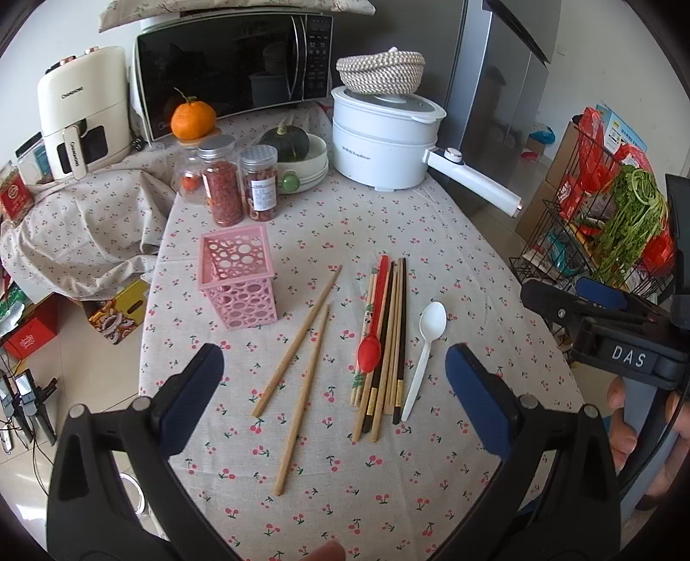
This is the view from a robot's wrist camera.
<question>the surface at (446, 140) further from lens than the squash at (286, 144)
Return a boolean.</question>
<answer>true</answer>
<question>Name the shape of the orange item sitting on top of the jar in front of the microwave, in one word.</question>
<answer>Round</answer>
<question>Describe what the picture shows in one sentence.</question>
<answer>A gripper is held over a table with a cherry-patterned cloth, on which lie chopsticks, a red spoon and a white spoon beside a pink basket, with jars, a white cooker and a microwave behind them.</answer>
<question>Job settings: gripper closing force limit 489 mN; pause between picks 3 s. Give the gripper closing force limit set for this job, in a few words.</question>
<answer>489 mN</answer>
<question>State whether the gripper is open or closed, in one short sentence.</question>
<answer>The gripper is open.</answer>
